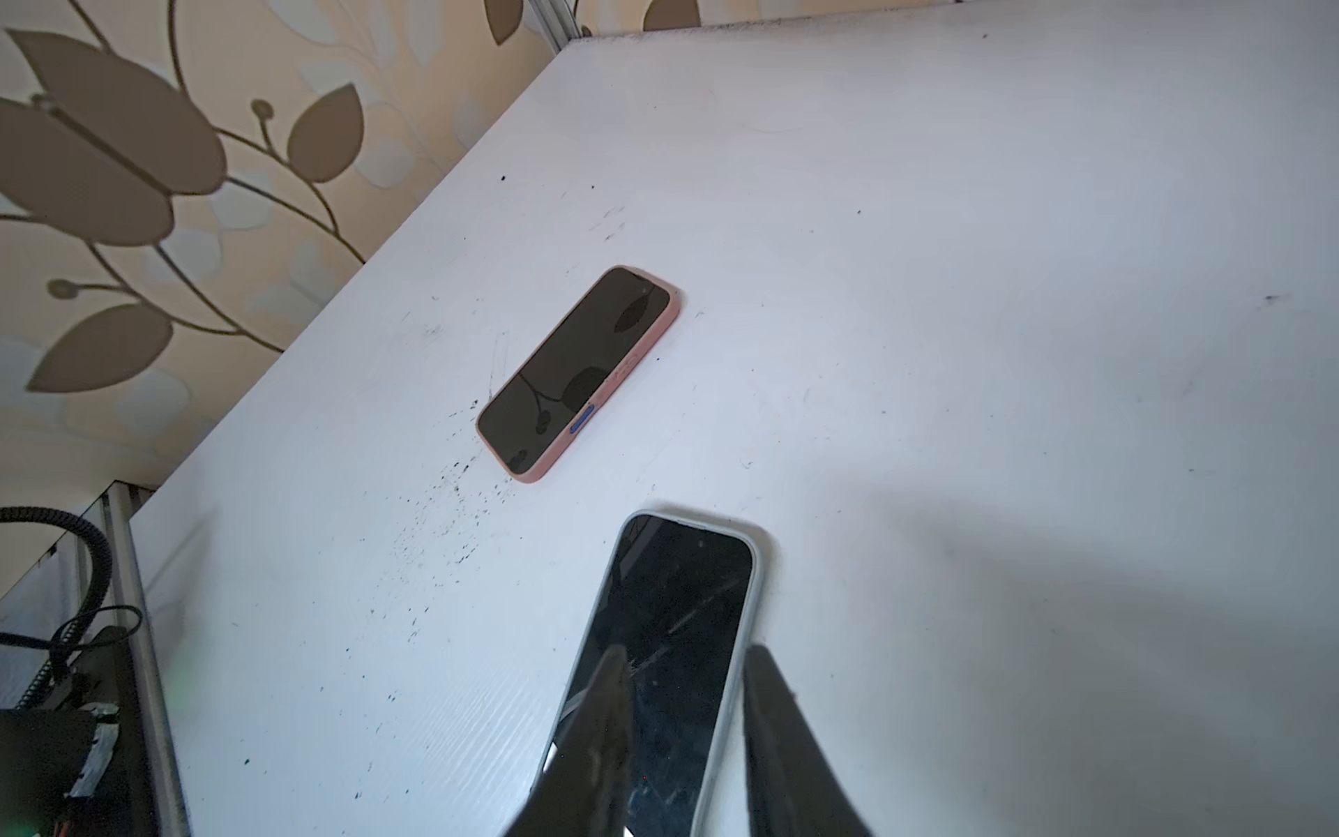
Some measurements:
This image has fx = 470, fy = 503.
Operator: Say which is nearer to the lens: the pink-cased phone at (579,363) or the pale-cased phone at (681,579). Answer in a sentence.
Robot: Out of the pink-cased phone at (579,363) and the pale-cased phone at (681,579), closest to the camera is the pale-cased phone.
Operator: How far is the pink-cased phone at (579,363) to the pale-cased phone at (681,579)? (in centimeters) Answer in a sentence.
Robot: The straight-line distance between the pink-cased phone at (579,363) and the pale-cased phone at (681,579) is 15.3cm.
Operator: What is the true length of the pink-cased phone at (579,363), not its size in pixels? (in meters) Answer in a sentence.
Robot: A ruler laid along the pink-cased phone at (579,363) would read about 0.154m.
